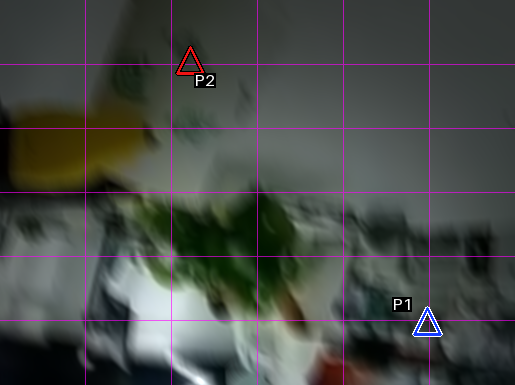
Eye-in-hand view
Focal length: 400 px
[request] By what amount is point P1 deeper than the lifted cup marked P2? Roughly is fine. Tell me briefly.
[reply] Point P1 is 4.7 m farther back.
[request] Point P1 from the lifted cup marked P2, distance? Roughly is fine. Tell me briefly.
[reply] They're about 5.6 m apart.
